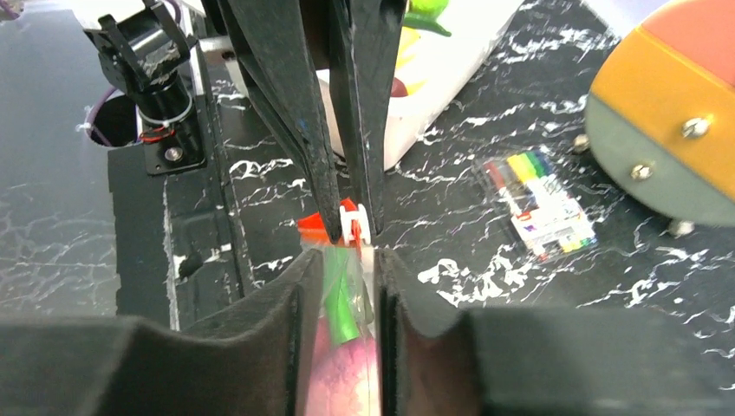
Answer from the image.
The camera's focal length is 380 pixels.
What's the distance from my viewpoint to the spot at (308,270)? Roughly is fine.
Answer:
Along the camera's viewing axis, the spot at (308,270) is 12 centimeters out.
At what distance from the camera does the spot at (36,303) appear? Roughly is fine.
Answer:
Looking through the camera, the spot at (36,303) is about 36 centimeters away.
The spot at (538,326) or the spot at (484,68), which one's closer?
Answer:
When the spot at (484,68) and the spot at (538,326) are compared by distance to the camera, the closer is the spot at (538,326).
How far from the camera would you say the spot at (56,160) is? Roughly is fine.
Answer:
From the viewpoint of this photo, the spot at (56,160) is 45 centimeters away.
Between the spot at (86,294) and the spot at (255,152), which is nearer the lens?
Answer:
Between the spot at (255,152) and the spot at (86,294), the one more in the foreground is the spot at (86,294).
